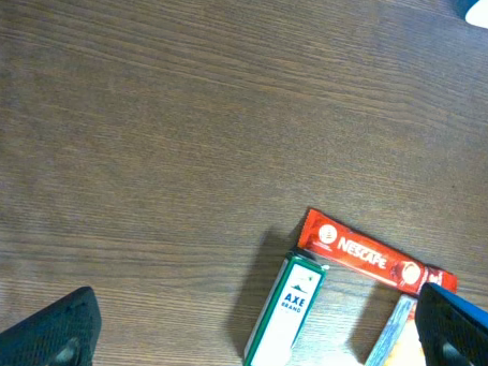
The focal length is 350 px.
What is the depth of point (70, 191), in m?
0.27
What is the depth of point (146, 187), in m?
0.28
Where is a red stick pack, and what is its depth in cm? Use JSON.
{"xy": [329, 239], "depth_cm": 29.3}
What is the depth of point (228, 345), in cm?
28.6
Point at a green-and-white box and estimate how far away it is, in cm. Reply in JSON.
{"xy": [296, 287], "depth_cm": 27.0}
